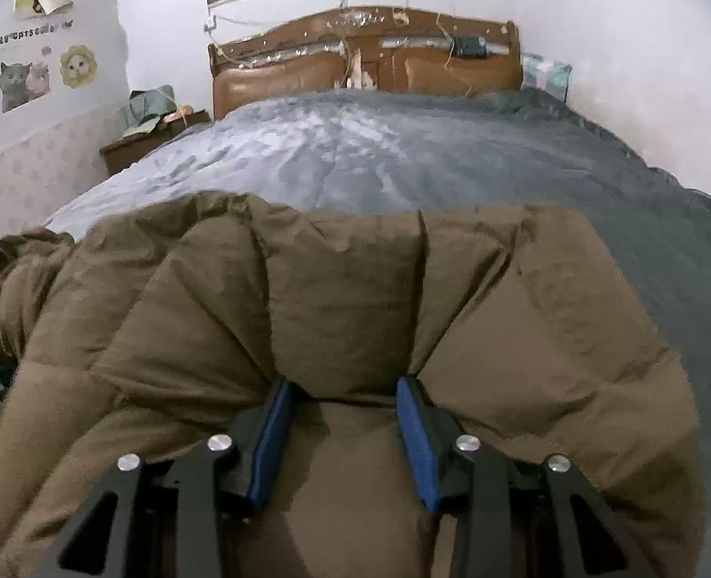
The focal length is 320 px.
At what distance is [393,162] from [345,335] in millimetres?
475

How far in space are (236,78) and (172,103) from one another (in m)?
0.488

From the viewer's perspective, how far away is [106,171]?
4.683ft

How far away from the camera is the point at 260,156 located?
662mm

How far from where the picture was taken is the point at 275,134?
33.65 inches

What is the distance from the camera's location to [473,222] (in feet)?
0.519

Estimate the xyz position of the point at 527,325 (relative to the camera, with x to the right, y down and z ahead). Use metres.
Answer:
(0.075, 0.015, 0.123)

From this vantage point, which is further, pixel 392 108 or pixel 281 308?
pixel 392 108

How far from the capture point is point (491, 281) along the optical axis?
140 millimetres

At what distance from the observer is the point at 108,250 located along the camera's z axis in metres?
0.146

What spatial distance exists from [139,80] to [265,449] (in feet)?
8.070

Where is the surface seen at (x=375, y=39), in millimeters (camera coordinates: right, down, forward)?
(119, -1354, 1323)

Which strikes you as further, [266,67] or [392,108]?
[266,67]

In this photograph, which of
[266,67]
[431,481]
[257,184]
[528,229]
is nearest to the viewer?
[431,481]

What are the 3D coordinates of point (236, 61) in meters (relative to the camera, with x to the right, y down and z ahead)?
(-0.683, -1.349, 1.409)

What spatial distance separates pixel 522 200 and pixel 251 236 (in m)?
0.383

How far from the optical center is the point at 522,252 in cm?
14.9

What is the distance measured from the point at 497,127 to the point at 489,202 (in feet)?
2.036

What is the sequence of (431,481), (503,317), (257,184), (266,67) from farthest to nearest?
1. (266,67)
2. (257,184)
3. (503,317)
4. (431,481)

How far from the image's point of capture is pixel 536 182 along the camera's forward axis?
1.460 ft

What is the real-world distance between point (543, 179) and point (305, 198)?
40.5 centimetres

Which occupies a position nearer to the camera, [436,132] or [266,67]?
[436,132]

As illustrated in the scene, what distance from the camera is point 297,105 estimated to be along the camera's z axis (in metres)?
1.144
